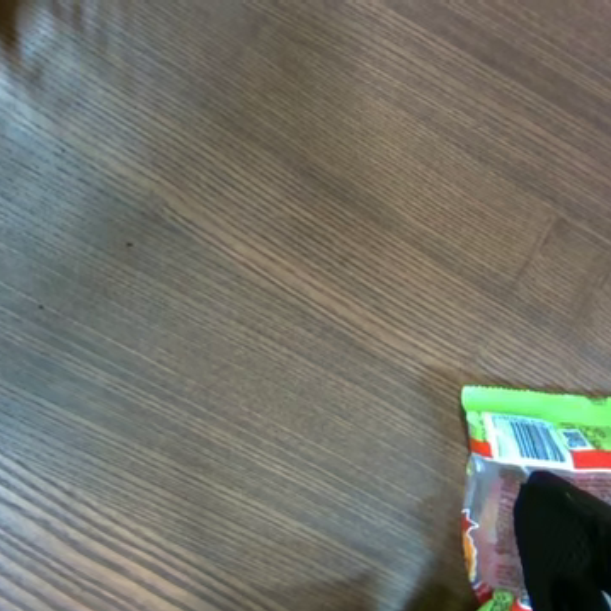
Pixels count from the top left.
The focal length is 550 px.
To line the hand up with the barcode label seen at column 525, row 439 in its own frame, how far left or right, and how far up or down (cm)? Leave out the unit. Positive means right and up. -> [13.0, -9.4]
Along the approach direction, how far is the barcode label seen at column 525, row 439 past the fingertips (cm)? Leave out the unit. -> 13.1
